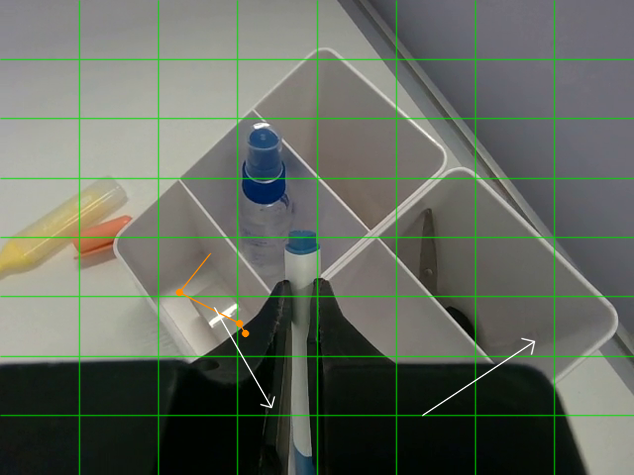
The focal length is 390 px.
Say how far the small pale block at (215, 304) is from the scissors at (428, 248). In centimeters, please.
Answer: Roughly 12.7 cm.
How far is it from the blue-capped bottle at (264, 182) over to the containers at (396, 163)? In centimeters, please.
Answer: About 7.2 cm.
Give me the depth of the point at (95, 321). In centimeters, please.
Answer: Roughly 25.8 cm from the viewpoint.
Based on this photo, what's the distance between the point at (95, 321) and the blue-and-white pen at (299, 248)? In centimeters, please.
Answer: Around 19.1 cm.
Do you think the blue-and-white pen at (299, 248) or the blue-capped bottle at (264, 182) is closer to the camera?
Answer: the blue-and-white pen
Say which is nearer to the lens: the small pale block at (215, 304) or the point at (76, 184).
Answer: The closer one is the small pale block at (215, 304).
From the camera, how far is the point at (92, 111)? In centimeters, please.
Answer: I'd estimate 33.2 cm.
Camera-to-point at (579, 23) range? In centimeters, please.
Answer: Depth: 29.2 cm.
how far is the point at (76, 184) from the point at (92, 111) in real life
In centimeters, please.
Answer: Just about 7.5 cm.
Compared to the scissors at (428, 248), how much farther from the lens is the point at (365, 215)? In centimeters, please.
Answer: 4.9 cm.
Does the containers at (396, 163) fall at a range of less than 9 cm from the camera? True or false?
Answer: false
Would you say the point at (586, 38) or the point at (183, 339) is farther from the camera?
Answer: The point at (586, 38) sits farther back.
